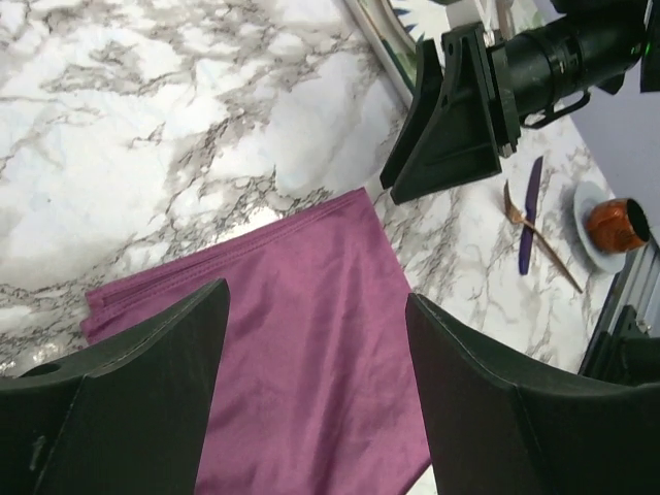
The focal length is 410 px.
The range from the camera to the surface at column 604, row 29 is 27.8 cm.
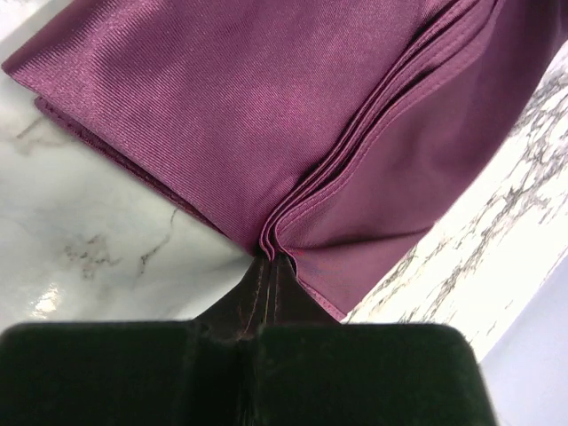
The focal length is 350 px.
The range from the camera to the surface at column 220, row 206 is 12.5 cm.
